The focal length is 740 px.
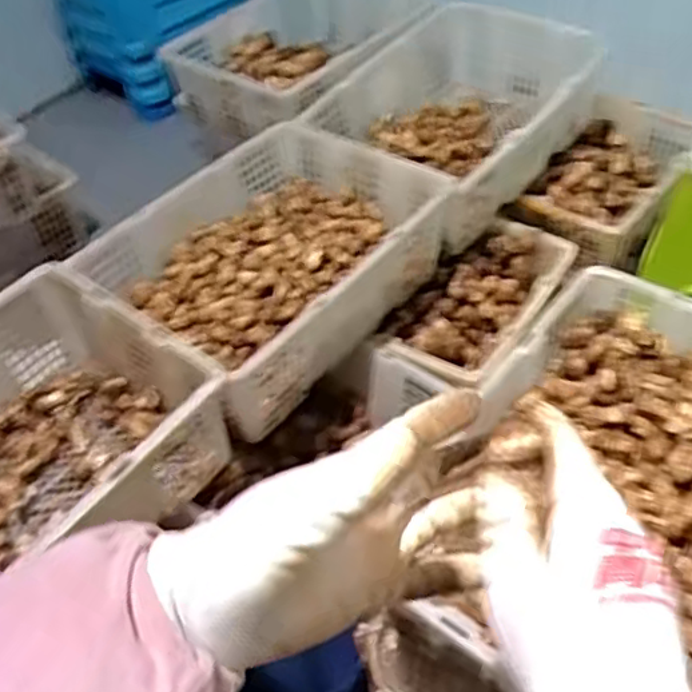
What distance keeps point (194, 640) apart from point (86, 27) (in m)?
1.603

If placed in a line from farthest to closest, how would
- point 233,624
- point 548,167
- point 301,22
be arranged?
point 301,22, point 548,167, point 233,624

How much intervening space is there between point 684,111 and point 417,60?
522 millimetres

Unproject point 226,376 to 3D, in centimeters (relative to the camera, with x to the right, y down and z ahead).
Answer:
(-13.5, 3.4, 83.8)

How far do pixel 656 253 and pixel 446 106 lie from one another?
0.491m

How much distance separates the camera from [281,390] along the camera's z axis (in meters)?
0.949

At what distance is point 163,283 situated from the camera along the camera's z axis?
1.039 m

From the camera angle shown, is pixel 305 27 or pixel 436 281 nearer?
pixel 436 281

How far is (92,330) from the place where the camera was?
3.085 ft

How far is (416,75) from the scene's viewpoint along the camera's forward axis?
1409mm

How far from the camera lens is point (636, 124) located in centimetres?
146.8

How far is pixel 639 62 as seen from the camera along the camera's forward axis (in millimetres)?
1409

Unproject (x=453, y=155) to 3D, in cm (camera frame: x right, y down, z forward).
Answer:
(18.8, -33.3, 130.2)

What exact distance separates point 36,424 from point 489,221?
2.557 ft

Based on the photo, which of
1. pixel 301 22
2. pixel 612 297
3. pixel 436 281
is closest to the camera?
pixel 612 297

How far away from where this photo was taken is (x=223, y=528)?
0.317 meters

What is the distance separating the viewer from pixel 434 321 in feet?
3.760

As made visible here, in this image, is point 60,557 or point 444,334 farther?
point 444,334

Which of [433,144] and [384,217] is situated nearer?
[384,217]

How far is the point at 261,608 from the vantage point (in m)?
0.307

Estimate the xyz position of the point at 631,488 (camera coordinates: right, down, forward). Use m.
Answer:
(0.285, 0.142, 0.743)

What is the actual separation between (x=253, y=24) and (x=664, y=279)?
3.259 ft

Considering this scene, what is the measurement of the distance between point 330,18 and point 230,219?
29.07 inches
